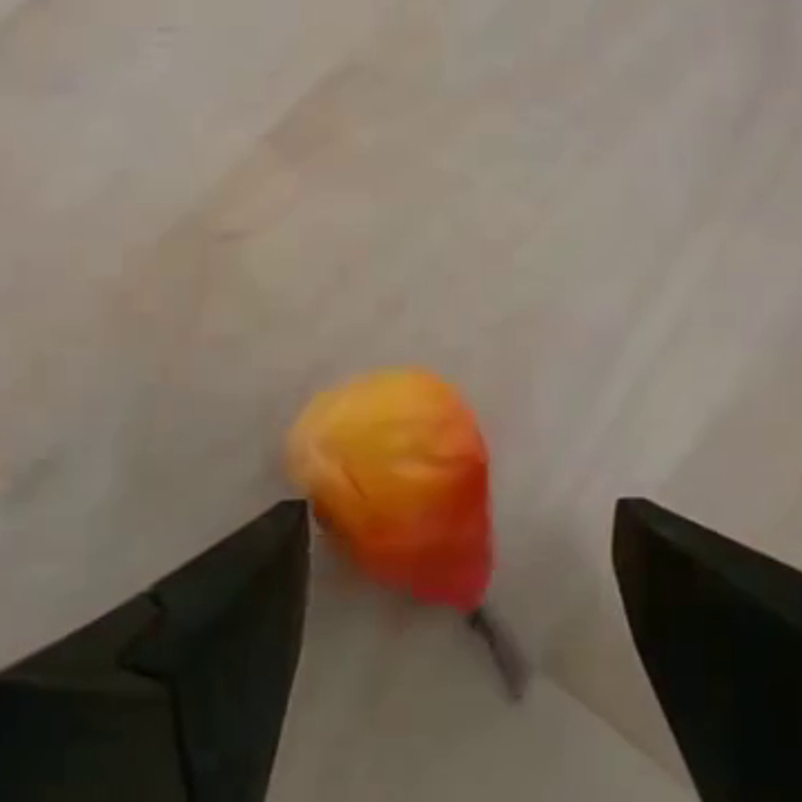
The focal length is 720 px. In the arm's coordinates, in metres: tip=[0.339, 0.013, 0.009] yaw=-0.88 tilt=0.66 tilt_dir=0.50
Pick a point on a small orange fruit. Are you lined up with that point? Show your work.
Small orange fruit: pixel (397, 484)
Spot straight below the gripper: (457, 524)
Gap right in the image ≈ -0.010 m
Gap up in the image ≈ 0.005 m
Image right, in the arm's axes = (cos(yaw), sin(yaw)) = (cos(-0.88), sin(-0.88)) = (0.637, -0.771)
Image up, in the arm's axes = (-sin(yaw), cos(yaw)) = (0.771, 0.637)
Move = gap right × image right + gap up × image up = -0.010 × (0.637, -0.771) + 0.005 × (0.771, 0.637) = (-0.003, 0.011) m
Target = tip + move = (0.339, 0.013) + (-0.003, 0.011) = (0.336, 0.024) m
Length of the move = √((-0.003)² + 0.011²) = 0.011 m
Lined up (within 0.02 m)? 0.011 < 0.02, so yes
